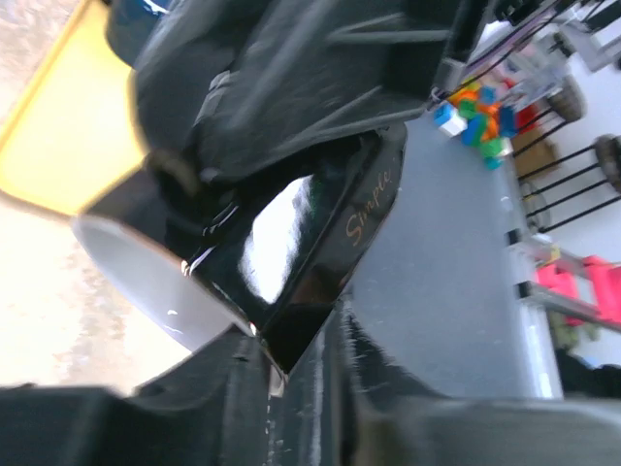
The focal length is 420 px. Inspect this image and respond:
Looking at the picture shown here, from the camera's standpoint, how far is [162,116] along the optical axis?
0.086m

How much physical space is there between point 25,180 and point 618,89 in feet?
9.275

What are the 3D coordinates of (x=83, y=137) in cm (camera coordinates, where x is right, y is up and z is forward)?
(-23.0, 9.7, 43.0)

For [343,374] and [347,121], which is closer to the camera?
[343,374]

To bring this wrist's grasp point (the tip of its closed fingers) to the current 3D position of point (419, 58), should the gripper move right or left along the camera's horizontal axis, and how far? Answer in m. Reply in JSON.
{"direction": "right", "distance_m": 0.034}

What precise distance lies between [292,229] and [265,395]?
43 millimetres

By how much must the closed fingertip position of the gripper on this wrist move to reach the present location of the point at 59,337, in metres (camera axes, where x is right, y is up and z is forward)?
(-0.208, -0.062, 0.207)

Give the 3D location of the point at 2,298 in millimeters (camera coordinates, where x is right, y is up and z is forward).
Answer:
(-250, -53, 343)

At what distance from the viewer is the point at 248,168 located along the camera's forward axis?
0.297ft

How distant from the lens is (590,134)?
235.2 centimetres

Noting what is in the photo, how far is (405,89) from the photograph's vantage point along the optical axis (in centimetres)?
12.2

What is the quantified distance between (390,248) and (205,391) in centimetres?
56.9

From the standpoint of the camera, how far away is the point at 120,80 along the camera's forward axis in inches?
18.83

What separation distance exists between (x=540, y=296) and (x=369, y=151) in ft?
2.531

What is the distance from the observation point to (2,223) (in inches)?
14.29

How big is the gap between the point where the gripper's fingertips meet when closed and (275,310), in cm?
4.0

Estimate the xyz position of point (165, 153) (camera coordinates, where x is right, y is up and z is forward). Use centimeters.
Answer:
(-3.0, 1.7, 8.9)

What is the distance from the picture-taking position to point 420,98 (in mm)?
123

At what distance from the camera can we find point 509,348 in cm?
70.0

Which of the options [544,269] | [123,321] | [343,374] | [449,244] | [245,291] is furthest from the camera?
[544,269]

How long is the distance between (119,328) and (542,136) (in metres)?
2.579

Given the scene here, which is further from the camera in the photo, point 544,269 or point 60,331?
point 544,269

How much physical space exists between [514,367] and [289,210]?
0.710 metres

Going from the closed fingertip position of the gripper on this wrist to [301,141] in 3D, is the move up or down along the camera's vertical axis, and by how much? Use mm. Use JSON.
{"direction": "up", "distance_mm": 47}

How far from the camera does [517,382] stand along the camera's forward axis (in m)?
0.677

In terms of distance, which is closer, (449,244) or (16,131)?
(16,131)

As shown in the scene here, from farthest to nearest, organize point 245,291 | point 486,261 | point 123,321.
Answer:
point 486,261
point 123,321
point 245,291
